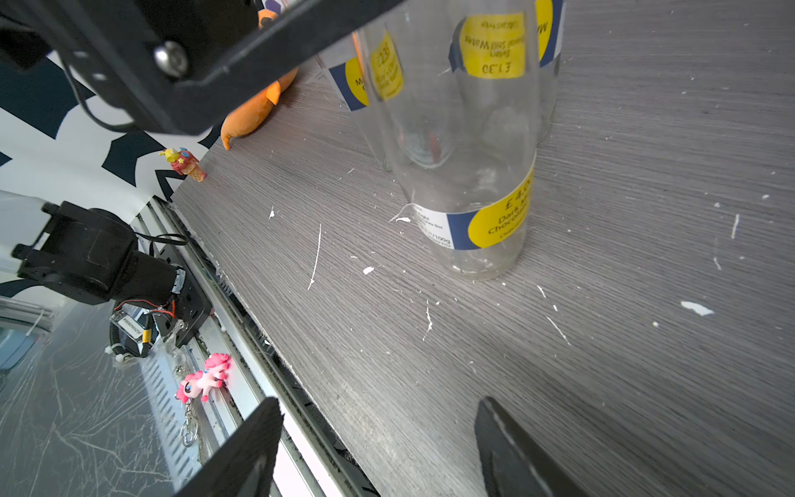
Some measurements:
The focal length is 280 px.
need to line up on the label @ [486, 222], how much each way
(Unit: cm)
right: 5.4 centimetres / up: 3.4 centimetres
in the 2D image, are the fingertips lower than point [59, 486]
no
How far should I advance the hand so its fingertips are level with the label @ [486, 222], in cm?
7.7 centimetres
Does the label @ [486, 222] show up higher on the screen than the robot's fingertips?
yes
